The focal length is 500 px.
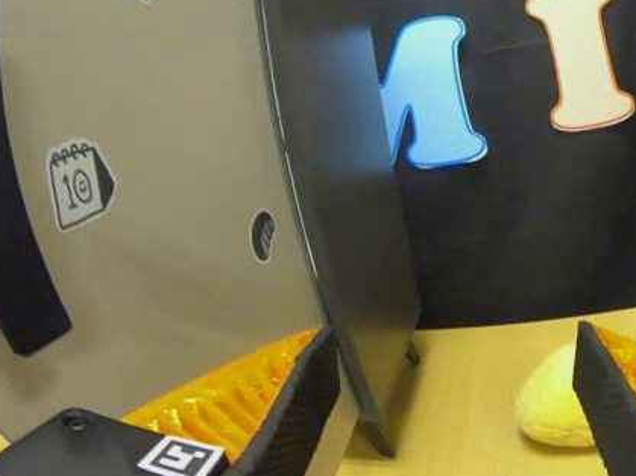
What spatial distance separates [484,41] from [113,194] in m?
0.72

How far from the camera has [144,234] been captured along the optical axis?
0.850 ft

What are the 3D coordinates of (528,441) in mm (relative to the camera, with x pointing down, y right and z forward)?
(304, 233, 520)

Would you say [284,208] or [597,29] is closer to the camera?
[284,208]

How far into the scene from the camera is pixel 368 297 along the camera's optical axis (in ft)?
1.73

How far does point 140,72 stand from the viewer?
0.820 ft

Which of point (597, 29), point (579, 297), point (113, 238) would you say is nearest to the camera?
point (113, 238)

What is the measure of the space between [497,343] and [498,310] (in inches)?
4.52

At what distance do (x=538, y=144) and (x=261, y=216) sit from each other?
58.4 centimetres

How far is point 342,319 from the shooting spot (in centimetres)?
46.1

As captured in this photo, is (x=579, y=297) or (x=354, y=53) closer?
(x=354, y=53)

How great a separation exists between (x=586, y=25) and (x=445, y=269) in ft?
1.86

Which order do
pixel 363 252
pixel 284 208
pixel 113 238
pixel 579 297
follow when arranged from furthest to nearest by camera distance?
pixel 579 297
pixel 363 252
pixel 284 208
pixel 113 238

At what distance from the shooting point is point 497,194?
795 mm

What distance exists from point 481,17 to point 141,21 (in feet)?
2.23

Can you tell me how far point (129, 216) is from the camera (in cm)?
24.9

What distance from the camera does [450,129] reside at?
2.486ft

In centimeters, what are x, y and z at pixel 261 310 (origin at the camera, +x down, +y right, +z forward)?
(6.2, -4.4, 36.2)

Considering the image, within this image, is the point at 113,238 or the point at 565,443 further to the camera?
the point at 565,443

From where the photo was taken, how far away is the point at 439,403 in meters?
0.65

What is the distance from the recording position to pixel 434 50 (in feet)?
2.40

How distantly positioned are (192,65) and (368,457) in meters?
0.56

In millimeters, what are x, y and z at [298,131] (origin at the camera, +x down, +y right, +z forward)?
(-101, -18, 402)
